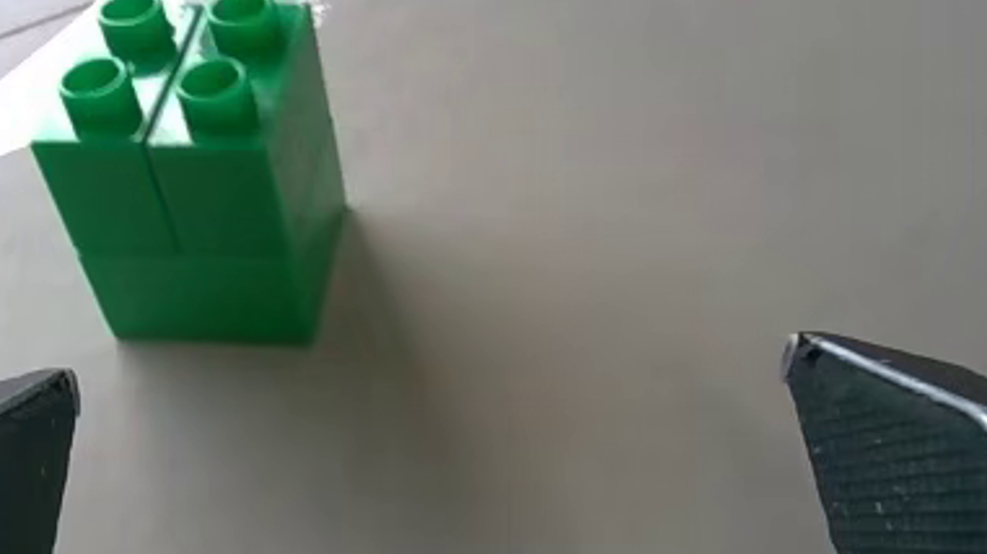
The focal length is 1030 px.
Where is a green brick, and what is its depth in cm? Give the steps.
Location: (234, 154)
Endpoints: (214, 2), (261, 254)
Size in pixels = sqrt((261 - 214)^2 + (254 - 2)^2) = 256 px
Physical size ≈ 3.4 cm
Depth = focal length * physical size / size in pixels = 1030 * 3.4 / 256 = 13.7 cm
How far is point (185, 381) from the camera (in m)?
0.146
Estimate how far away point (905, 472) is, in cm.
8.0
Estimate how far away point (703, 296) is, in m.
0.142
